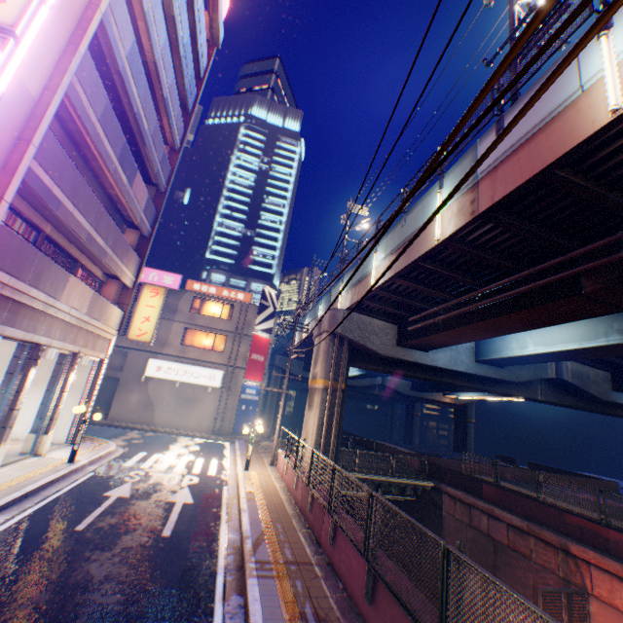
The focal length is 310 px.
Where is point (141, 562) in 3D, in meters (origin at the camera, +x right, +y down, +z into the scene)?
(-3.77, 5.57, 6.92)

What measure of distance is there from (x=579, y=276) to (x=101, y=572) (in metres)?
13.8

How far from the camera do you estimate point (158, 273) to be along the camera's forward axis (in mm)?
27844

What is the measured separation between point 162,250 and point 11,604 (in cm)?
5786

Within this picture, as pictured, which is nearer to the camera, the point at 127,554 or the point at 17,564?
the point at 17,564

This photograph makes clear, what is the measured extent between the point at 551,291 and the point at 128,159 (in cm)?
1727

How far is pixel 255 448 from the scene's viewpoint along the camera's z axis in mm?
22375

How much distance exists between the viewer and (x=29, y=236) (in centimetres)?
1130

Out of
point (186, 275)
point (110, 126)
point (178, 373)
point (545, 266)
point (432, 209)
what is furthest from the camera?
point (186, 275)

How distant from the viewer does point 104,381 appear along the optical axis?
2895 cm

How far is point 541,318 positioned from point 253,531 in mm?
11778

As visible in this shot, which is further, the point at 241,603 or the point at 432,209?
the point at 432,209

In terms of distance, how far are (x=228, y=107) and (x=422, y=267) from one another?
72584 mm

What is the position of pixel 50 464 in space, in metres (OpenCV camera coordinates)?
(-9.83, 5.76, 11.71)

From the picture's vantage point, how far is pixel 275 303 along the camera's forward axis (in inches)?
1266

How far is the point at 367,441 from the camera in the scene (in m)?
30.9

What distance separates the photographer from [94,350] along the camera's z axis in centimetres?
1515

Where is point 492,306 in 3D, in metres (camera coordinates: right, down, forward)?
(6.94, -0.21, 11.97)

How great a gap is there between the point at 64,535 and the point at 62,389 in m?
7.79

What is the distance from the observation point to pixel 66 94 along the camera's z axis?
30.8ft

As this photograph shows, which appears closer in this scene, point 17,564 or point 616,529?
point 17,564

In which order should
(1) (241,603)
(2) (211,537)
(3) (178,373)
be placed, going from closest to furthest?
(1) (241,603), (2) (211,537), (3) (178,373)

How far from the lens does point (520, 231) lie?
8812 mm
